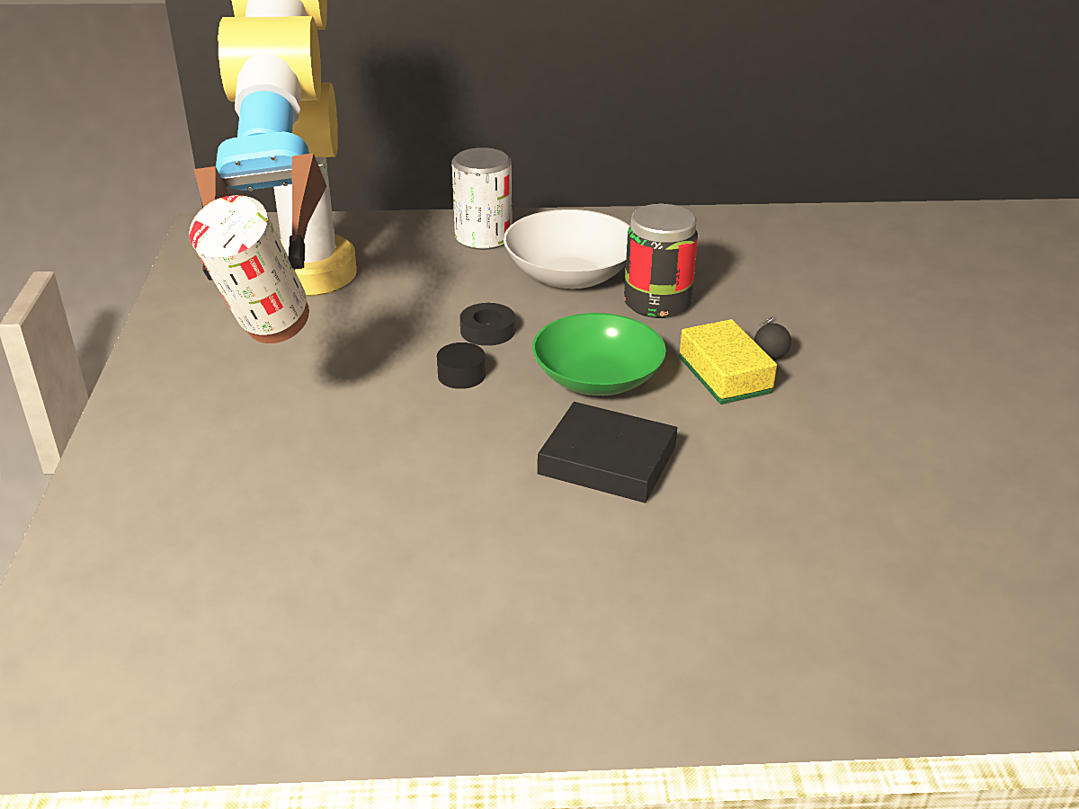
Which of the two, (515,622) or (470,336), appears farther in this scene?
(470,336)

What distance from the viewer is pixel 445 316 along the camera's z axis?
51.25 inches

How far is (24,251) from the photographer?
3308 mm

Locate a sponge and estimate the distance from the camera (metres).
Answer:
(727,361), 1.160 metres

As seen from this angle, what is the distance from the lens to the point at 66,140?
399.0 centimetres

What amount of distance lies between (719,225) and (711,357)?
388 millimetres

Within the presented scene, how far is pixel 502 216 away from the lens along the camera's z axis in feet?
4.651

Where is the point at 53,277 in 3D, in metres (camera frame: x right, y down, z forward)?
(-1.044, -0.273, 2.424)

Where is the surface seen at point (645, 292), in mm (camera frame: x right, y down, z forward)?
(120, -127, 1282)

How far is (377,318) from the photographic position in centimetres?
129.8

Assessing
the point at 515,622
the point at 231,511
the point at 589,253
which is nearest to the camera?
the point at 515,622

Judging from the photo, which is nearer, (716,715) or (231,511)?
(716,715)

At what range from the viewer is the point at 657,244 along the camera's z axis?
1246 mm

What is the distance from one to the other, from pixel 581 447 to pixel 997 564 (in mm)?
378

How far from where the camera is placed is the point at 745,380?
115.4 cm

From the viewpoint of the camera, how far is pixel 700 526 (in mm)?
1008

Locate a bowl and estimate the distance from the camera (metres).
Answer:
[598, 352], 1.231 metres

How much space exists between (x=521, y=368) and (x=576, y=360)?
60 mm

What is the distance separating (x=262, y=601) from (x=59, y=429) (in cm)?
171.6
